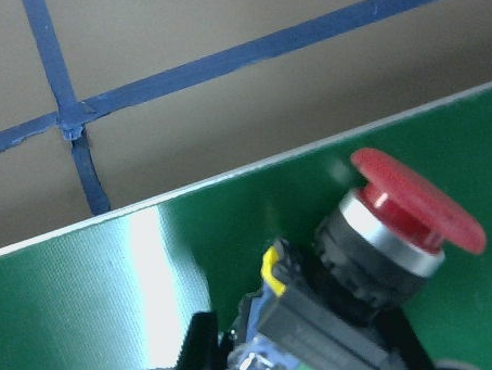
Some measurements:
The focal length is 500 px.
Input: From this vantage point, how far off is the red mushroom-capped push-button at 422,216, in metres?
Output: 0.131 metres
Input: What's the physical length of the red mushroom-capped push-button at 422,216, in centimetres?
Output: 4.0 centimetres
